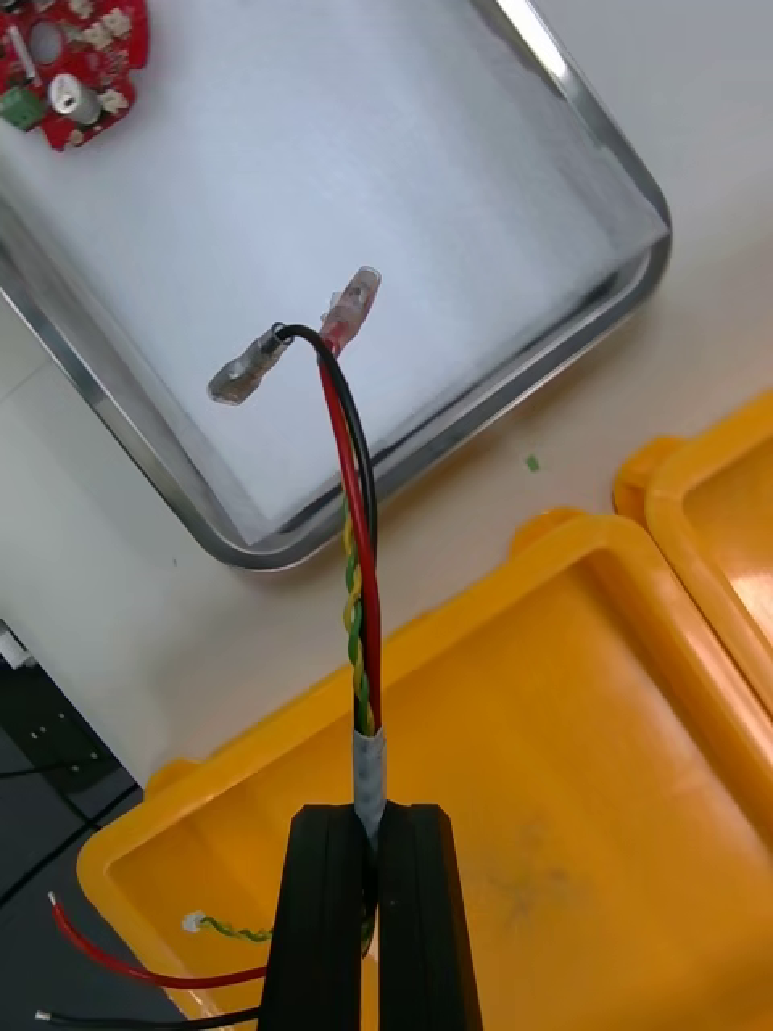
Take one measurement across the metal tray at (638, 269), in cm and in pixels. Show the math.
True size: about 25.7 cm
Edges: (80, 392), (555, 36)
Size in the image = sqrt((555 - 80)^2 + (392 - 36)^2) = 594 px
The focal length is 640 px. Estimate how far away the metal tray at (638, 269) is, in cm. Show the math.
Distance = focal length * true size / size in the image = 640 * 25.7 / 594 = 27.7 cm
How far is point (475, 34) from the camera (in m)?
0.29
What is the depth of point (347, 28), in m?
0.29
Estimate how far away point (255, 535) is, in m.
0.32
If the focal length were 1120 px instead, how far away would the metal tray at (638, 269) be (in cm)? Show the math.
Distance = focal length * true size / size in the image = 1120 * 25.7 / 594 = 48.5 cm
